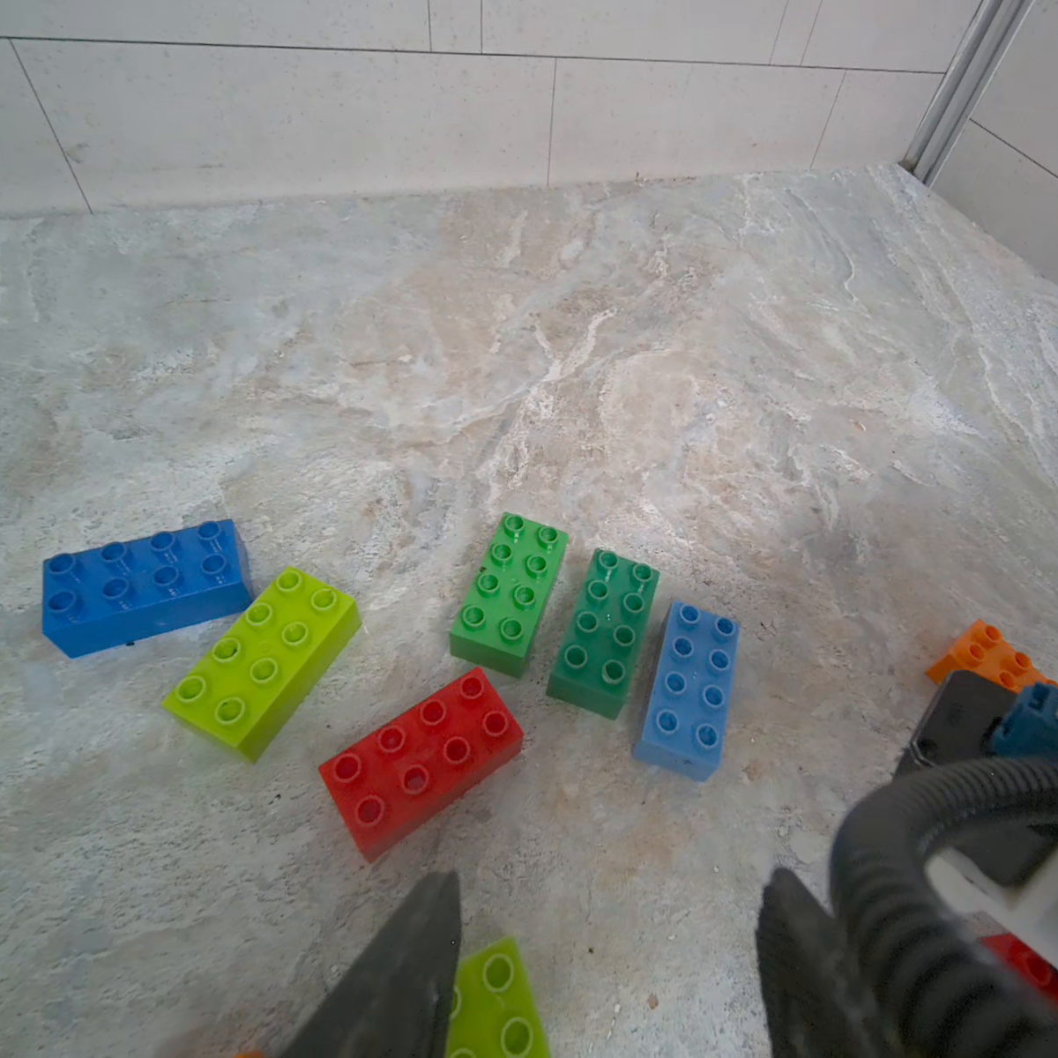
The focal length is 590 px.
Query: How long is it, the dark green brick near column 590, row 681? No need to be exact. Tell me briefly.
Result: Roughly 0.06m.
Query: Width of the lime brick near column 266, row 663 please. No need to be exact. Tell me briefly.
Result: Around 0.03m, I'd say.
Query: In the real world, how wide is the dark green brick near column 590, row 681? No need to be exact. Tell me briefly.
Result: 0.03m or so.
